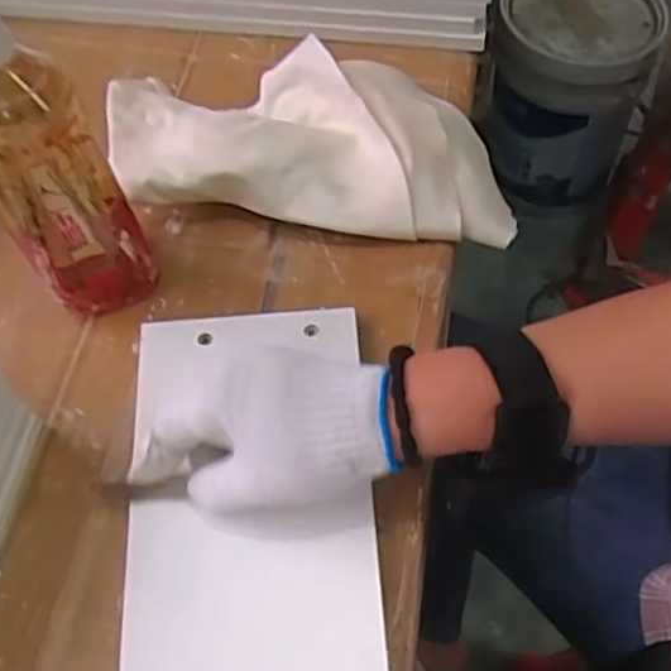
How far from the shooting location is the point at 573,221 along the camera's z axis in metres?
1.65

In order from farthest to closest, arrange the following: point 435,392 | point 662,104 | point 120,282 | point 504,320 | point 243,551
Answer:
point 504,320, point 662,104, point 120,282, point 243,551, point 435,392

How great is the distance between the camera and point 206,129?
520 millimetres

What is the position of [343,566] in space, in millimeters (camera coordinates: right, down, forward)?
(4, 122, 385)

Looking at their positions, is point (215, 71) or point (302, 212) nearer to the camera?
point (302, 212)

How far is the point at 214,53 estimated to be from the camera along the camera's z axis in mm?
649

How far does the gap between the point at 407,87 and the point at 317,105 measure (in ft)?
0.22

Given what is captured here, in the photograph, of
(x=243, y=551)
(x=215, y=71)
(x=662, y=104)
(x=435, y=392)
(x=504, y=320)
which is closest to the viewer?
(x=435, y=392)

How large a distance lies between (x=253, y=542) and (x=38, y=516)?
12.4 cm

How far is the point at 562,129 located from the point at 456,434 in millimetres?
1283

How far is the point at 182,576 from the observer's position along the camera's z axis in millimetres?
390

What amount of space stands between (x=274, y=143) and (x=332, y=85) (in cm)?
6.5

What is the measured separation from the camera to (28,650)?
38.9cm

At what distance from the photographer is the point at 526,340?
355 mm

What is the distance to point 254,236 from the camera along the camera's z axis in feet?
1.75

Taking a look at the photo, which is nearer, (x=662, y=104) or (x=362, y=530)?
(x=362, y=530)

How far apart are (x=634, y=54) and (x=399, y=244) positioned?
1095 mm

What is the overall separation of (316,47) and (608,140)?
110.6cm

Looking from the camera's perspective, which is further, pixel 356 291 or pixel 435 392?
pixel 356 291

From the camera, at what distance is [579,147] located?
148.8 cm

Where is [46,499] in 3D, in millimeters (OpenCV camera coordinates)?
(-158, 93, 435)

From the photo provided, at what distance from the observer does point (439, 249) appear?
1.697 feet

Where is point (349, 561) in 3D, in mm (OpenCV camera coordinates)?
(8, 120, 386)
